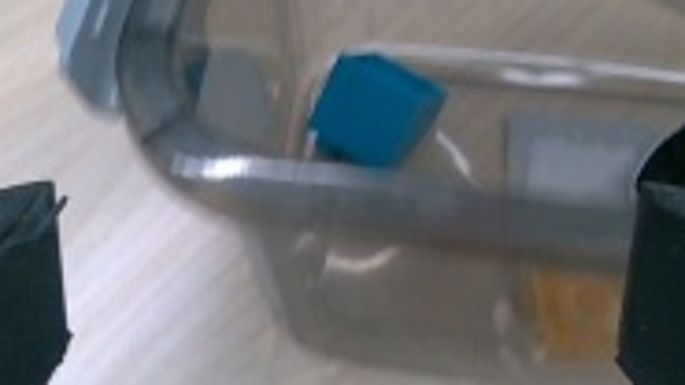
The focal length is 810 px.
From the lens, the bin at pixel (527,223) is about 131mm away.
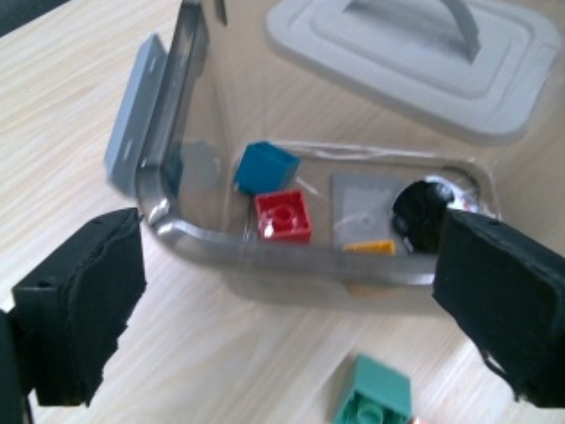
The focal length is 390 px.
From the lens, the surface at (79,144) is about 299mm away.
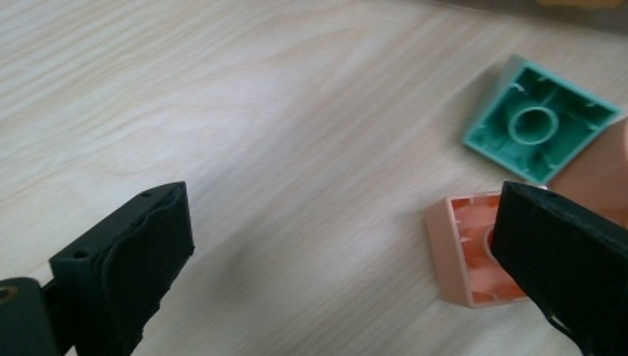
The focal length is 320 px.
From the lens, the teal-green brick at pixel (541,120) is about 109mm away.
